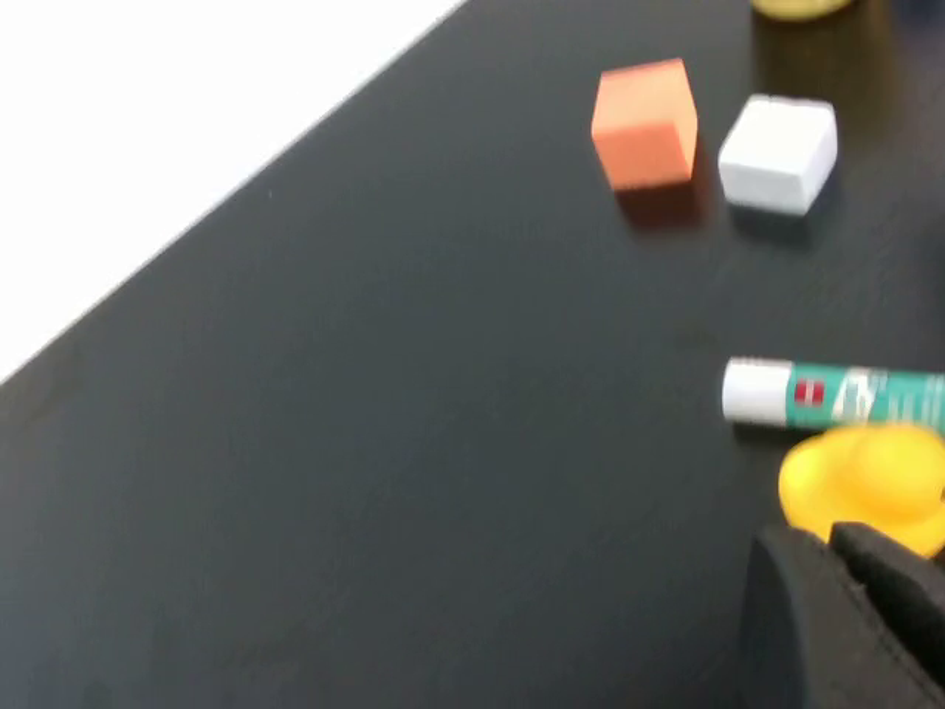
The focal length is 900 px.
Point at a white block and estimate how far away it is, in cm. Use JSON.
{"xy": [778, 148], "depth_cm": 35.7}
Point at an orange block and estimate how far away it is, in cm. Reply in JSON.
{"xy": [644, 126], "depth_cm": 38.4}
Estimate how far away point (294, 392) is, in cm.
42.7
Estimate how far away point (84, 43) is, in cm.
46.6
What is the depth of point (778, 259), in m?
0.359
